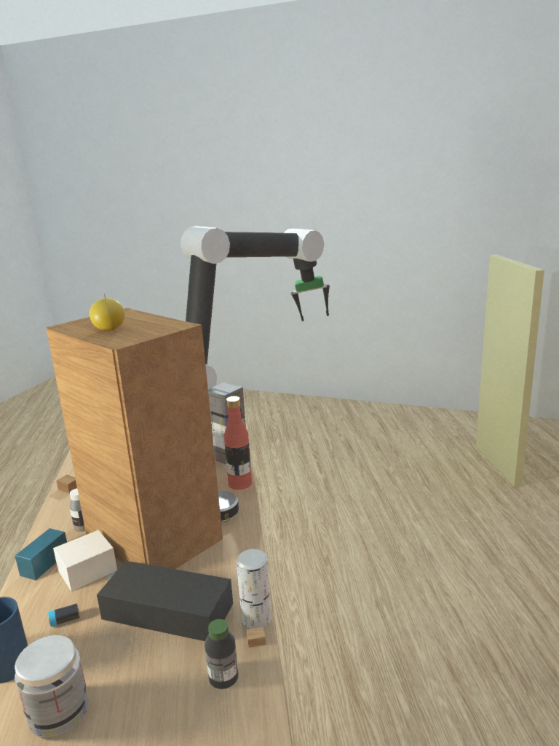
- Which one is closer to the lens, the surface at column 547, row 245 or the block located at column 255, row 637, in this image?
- the block located at column 255, row 637
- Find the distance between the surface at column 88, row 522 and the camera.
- 1.27 meters
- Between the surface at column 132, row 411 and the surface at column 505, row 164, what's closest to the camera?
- the surface at column 132, row 411
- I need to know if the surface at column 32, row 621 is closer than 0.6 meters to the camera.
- no
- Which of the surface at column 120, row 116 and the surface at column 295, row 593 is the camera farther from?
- the surface at column 120, row 116
